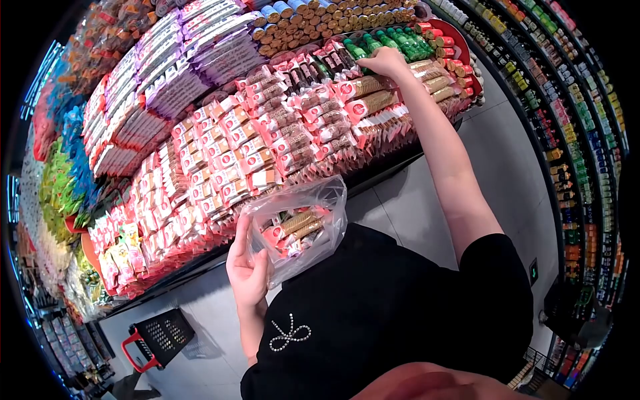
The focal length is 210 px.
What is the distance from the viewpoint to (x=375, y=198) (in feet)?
4.571

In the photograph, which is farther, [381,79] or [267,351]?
[381,79]

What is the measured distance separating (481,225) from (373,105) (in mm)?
301

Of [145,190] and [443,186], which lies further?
[145,190]

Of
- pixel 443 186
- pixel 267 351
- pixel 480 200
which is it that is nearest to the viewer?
pixel 267 351

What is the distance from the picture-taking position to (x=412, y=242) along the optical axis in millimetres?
1352

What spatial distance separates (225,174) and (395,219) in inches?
49.75

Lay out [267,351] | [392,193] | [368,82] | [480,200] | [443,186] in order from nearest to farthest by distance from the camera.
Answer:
[267,351]
[480,200]
[443,186]
[368,82]
[392,193]

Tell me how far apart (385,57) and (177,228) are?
54.1 centimetres

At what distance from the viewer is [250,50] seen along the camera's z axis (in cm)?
28.8

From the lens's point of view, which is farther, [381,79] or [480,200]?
[381,79]

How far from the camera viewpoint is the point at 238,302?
0.264 m

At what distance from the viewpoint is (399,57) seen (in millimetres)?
287

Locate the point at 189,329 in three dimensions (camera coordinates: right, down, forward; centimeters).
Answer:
(-126.5, 118.9, 138.2)

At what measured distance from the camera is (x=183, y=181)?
35.7 cm

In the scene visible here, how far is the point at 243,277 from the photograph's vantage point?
0.827 feet

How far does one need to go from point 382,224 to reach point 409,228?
21.0 centimetres

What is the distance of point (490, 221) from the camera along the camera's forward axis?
20.2 cm

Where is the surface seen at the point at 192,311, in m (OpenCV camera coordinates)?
(-1.169, 0.957, 1.402)

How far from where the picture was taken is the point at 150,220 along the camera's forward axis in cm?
35.0

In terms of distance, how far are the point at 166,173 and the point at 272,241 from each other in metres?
0.296

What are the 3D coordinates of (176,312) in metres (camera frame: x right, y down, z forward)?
(-1.345, 0.996, 1.354)

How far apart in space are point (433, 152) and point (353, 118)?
0.559 ft
